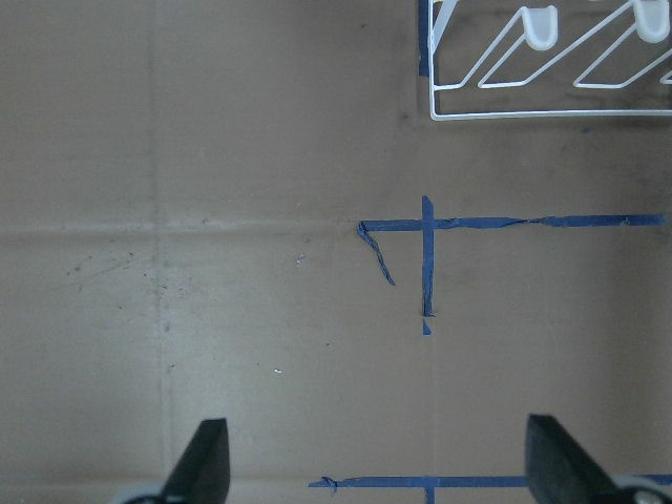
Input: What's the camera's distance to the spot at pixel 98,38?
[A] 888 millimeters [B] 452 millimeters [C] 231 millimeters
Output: B
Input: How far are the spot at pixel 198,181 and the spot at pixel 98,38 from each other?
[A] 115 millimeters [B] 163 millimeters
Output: B
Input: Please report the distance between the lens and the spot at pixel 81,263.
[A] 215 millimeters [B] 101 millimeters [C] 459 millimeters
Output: C
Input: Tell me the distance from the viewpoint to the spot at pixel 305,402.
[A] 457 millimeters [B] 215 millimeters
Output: A
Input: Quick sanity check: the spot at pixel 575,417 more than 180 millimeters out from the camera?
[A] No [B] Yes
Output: B
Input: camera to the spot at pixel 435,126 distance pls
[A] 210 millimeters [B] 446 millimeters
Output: B
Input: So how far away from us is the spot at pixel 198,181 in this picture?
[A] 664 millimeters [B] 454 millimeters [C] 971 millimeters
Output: B
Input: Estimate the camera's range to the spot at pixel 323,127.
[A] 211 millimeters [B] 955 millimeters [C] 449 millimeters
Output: C
